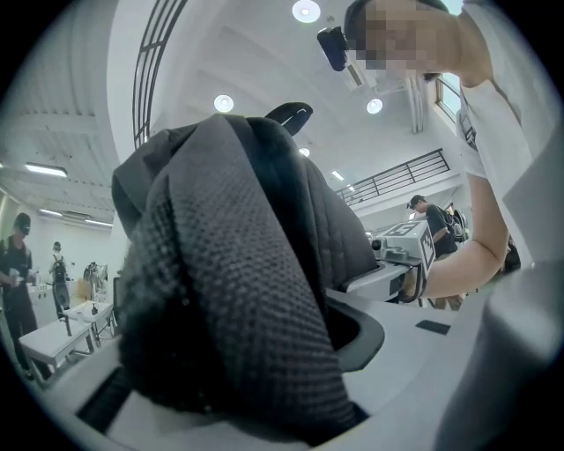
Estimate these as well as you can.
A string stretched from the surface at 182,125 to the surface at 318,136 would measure 5.31 metres.
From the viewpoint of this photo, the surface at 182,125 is 3.47 metres away.
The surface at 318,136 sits 4.82 metres from the camera.
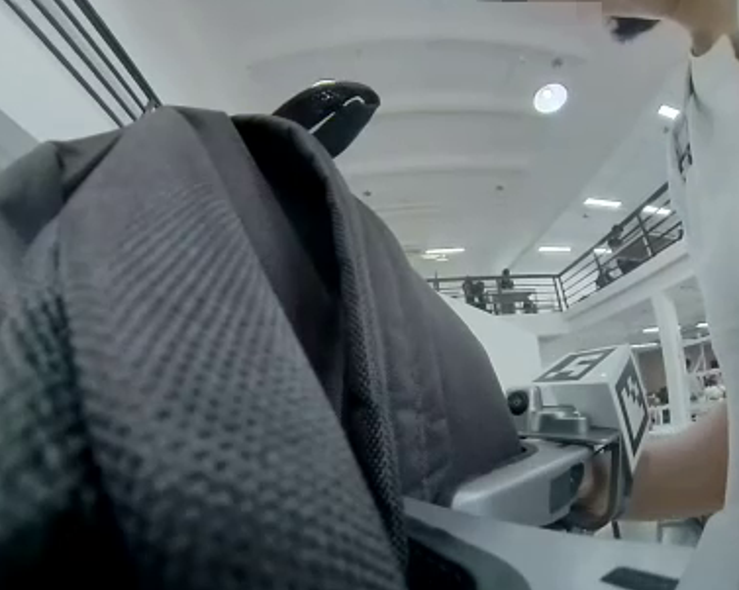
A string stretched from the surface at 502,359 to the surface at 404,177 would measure 4.32 metres.
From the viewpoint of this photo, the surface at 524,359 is 4.28 metres away.
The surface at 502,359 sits 4.19 metres from the camera.
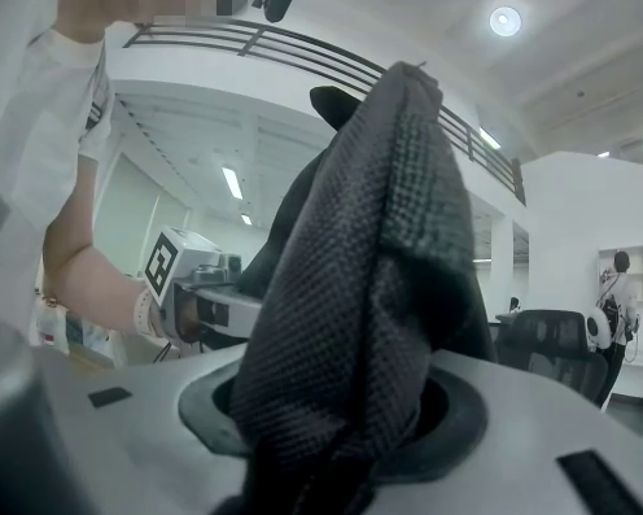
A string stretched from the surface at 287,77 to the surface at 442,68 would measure 2.99 metres.
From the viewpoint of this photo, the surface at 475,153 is 2.10 metres away.
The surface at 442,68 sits 2.06 metres from the camera.
